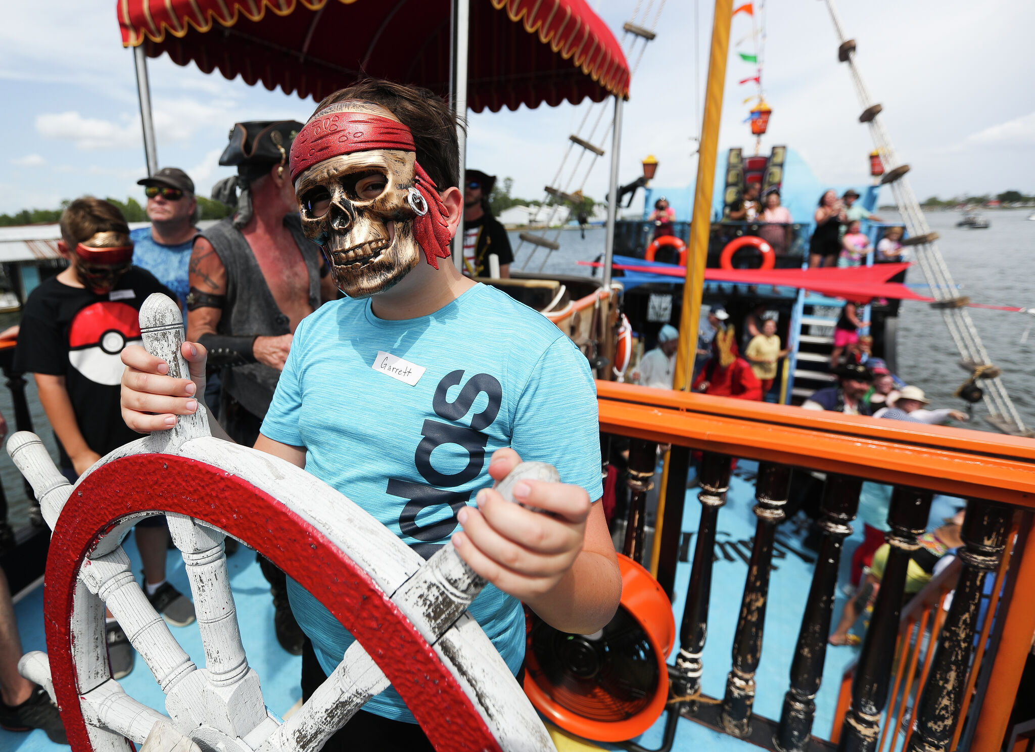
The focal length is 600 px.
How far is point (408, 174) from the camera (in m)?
0.934
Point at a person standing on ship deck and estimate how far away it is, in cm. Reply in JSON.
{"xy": [253, 294], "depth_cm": 178.3}
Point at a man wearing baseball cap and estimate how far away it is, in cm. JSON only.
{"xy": [168, 229], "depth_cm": 273.8}
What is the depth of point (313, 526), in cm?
73.0
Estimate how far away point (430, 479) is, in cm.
92.5
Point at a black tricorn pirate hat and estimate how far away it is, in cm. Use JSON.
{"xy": [260, 143], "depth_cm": 179.6}
